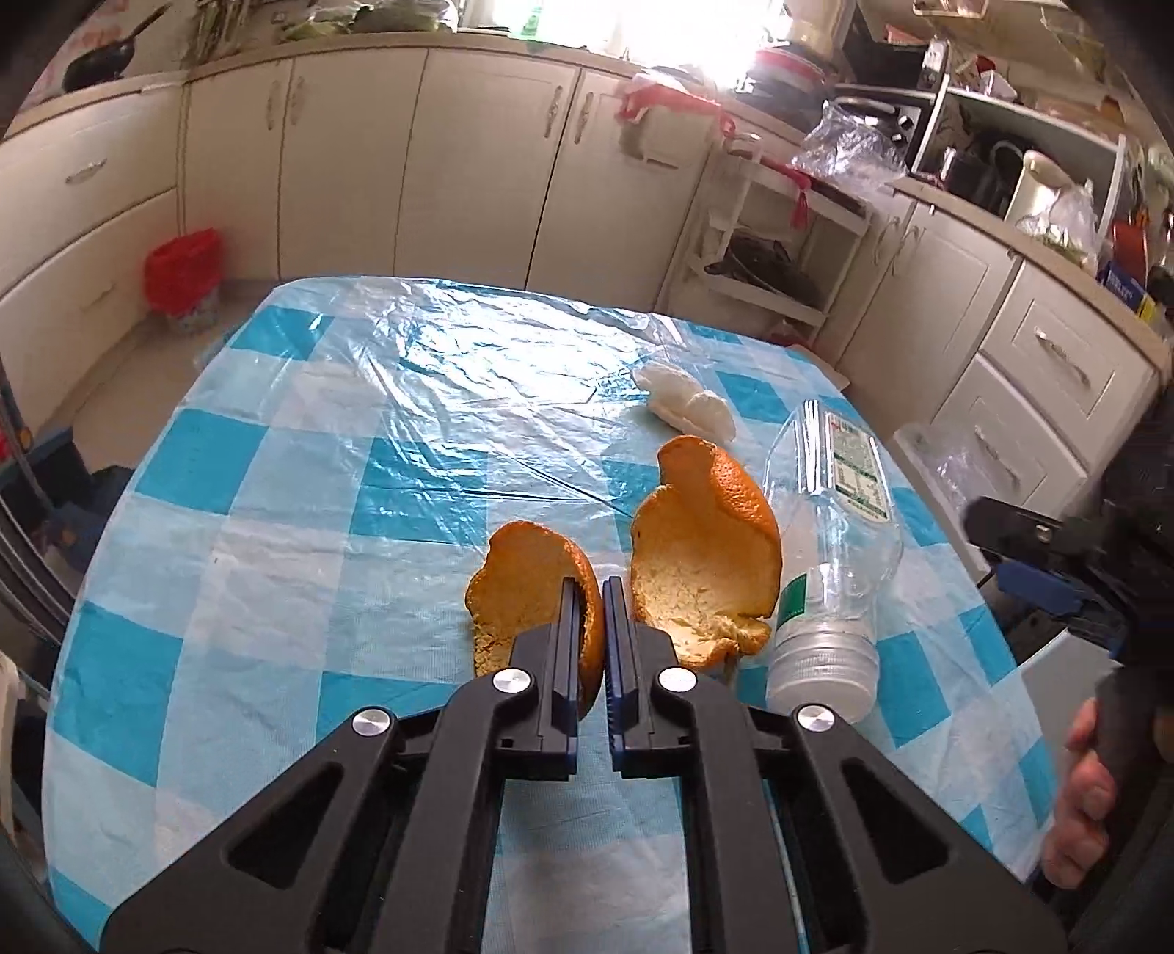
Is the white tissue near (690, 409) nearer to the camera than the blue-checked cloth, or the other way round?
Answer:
blue-checked cloth
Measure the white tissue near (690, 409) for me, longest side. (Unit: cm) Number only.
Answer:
6.8
